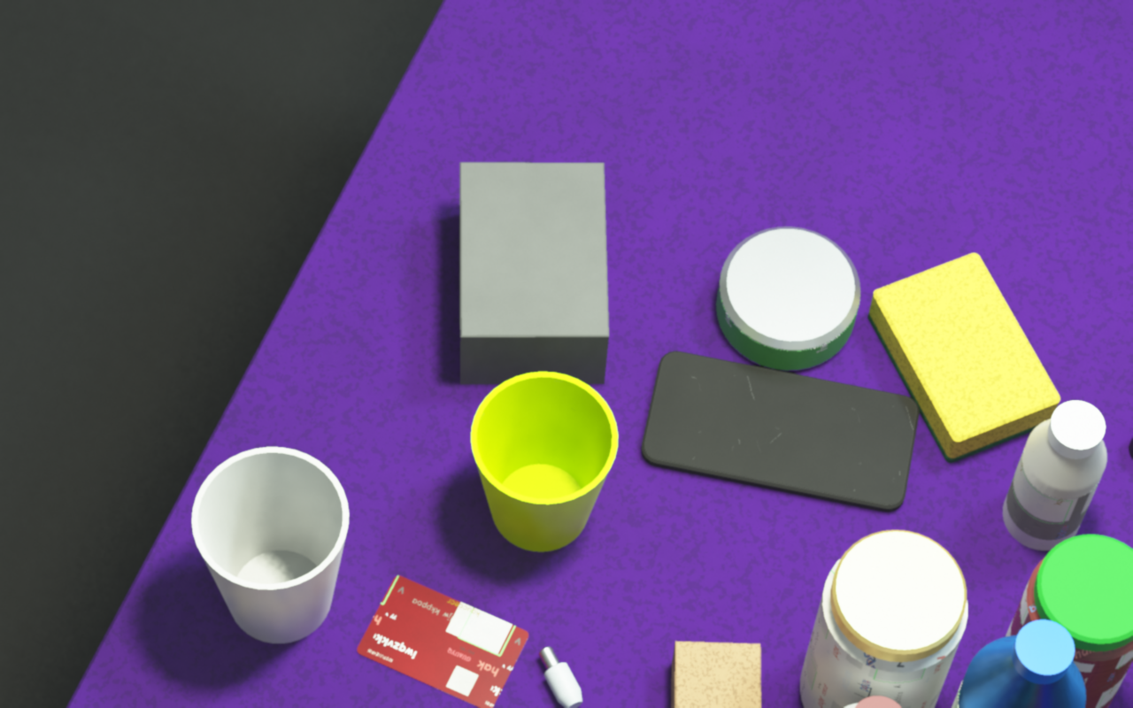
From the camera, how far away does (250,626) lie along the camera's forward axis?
174.3cm

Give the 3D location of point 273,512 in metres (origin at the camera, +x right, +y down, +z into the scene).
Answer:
(-0.167, 0.091, 1.754)

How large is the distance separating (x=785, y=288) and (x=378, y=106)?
119.3cm

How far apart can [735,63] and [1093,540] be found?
0.456 meters

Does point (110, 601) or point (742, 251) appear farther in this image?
point (110, 601)

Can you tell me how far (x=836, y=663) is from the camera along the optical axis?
5.442ft

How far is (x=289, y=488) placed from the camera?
173.2cm

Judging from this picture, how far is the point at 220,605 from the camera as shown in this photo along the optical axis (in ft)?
5.824

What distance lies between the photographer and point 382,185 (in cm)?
190.9

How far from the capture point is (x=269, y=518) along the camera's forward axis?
69.21 inches

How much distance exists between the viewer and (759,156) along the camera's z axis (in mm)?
1928

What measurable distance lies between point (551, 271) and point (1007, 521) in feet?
1.005

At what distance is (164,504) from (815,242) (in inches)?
42.04

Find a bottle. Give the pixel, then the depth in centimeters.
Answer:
[1056, 477], 173.1 centimeters

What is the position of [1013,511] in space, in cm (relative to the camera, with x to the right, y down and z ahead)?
(26.1, 9.2, 179.4)

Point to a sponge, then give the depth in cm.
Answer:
(962, 357), 183.0 cm

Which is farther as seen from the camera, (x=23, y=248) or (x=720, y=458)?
(x=23, y=248)

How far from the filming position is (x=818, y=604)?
178.8cm

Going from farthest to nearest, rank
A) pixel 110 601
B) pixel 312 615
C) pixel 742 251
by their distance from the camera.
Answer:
pixel 110 601, pixel 742 251, pixel 312 615
